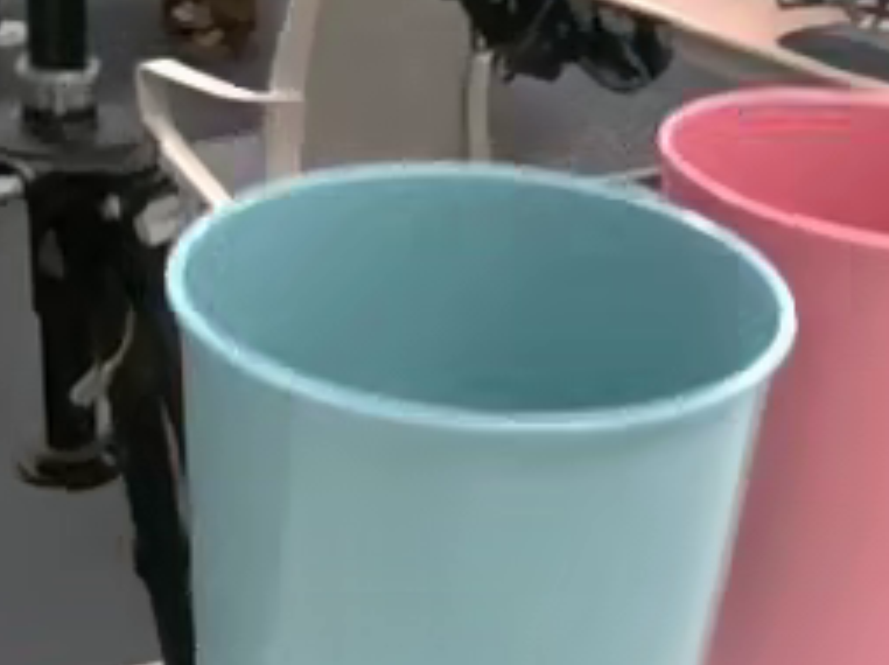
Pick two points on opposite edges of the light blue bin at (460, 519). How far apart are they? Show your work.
Real span: about 13.7 cm
Opposite edges: (201, 627), (714, 591)
Span in pixels = sqrt((714 - 201)^2 + (627 - 591)^2) = 514 px
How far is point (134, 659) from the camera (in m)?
1.81
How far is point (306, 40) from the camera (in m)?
1.86
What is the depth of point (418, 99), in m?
2.04
